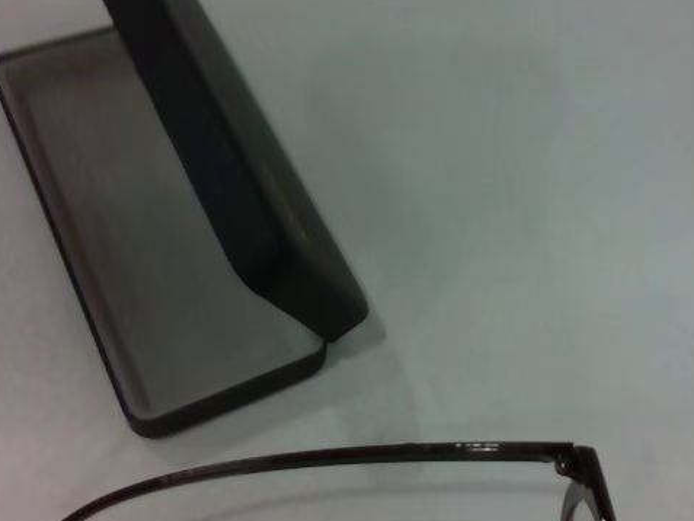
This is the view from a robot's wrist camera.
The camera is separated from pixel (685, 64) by 42.2 cm.
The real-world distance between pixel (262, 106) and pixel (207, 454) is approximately 15.5 cm.
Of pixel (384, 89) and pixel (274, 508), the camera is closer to pixel (274, 508).
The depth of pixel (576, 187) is 37.8 cm.
